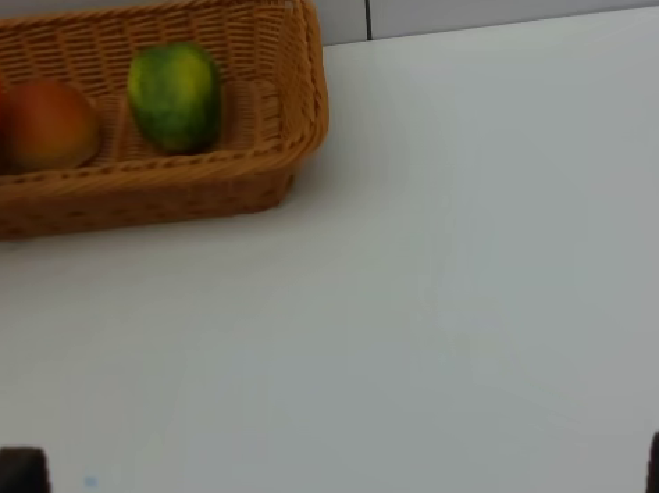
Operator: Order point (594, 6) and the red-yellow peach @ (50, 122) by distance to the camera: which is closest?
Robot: The red-yellow peach @ (50, 122)
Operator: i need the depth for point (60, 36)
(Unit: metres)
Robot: 0.617 m
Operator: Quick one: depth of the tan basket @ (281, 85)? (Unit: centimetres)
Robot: 61.6 cm
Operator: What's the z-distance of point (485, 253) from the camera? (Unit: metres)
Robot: 0.510 m
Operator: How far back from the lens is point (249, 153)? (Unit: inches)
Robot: 19.3 in
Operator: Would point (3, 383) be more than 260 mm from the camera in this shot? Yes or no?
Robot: Yes
